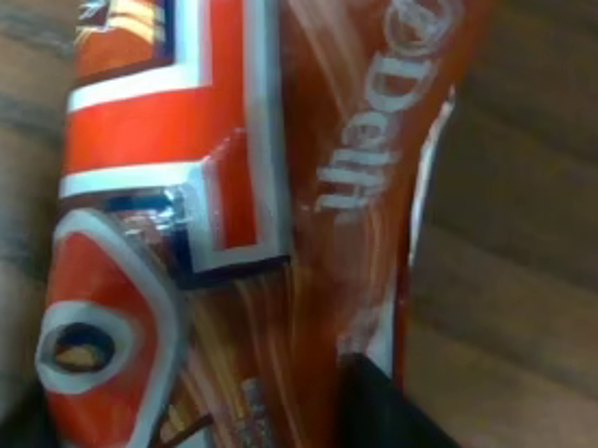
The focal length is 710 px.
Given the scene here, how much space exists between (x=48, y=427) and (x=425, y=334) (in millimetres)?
56

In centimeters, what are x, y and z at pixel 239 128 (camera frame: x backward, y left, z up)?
(-7.2, 0.6, 1.0)

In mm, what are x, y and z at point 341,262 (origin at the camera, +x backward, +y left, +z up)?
(-83, -4, -4)

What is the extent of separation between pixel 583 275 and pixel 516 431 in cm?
2.6

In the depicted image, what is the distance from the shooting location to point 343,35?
7.4cm

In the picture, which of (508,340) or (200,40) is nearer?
(200,40)

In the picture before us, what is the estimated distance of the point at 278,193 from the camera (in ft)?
0.25

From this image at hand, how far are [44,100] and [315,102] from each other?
1.55 inches

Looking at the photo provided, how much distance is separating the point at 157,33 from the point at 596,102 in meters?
0.07

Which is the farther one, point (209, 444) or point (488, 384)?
point (488, 384)

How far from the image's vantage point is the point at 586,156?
0.11 meters

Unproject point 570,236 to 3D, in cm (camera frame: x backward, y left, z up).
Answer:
(-11.2, -4.0, -0.2)

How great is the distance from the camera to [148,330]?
75 millimetres

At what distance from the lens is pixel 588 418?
0.385 ft

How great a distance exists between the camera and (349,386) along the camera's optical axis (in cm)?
8.7

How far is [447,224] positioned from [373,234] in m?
0.03

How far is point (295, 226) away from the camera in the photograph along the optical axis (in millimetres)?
77

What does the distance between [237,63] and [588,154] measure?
64 mm

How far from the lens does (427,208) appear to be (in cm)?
10.6

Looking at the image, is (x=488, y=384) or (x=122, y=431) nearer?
(x=122, y=431)

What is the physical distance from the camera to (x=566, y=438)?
0.384 feet
